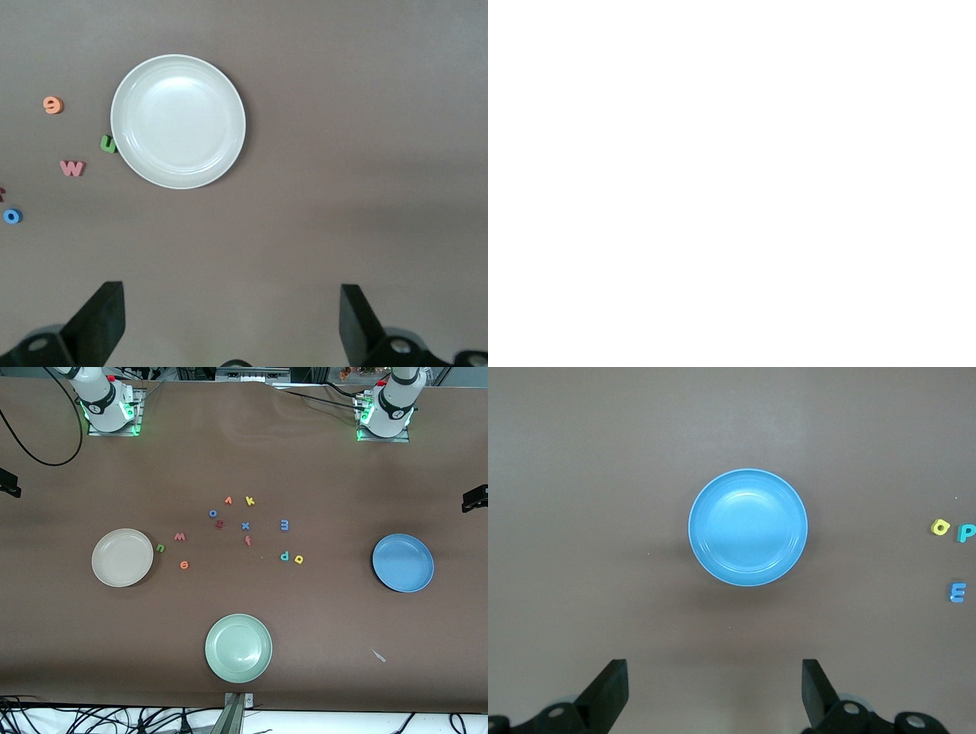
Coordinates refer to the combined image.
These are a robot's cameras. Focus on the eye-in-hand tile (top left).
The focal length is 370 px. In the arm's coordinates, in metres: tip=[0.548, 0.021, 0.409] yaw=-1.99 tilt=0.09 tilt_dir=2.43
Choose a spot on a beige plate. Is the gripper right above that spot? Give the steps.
Beige plate: at (179, 121)
Spot straight below the gripper: (257, 142)
Error right in the picture ~ -0.118 m
Error up in the picture ~ 0.035 m
Picture right, in the arm's axes = (cos(yaw), sin(yaw)) = (cos(-1.99), sin(-1.99)) = (-0.407, -0.913)
Picture up, in the arm's axes = (-sin(yaw), cos(yaw)) = (0.913, -0.407)
Move = error right * picture right + error up * picture up = -0.118 * (-0.407, -0.913) + 0.035 * (0.913, -0.407) = (0.080, 0.093) m
Goal = tip + move = (0.548, 0.021) + (0.080, 0.093) = (0.628, 0.114) m
Distance to move = sqrt(0.080**2 + 0.093**2) = 0.123 m
Lined up (within 0.02 m)? 0.123 >= 0.02, so no
